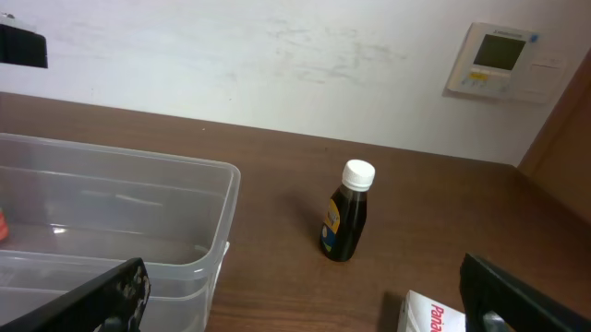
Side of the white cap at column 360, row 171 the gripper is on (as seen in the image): left
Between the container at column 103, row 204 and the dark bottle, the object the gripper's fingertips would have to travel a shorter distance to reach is the dark bottle.
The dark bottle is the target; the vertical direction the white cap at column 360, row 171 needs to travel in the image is down.
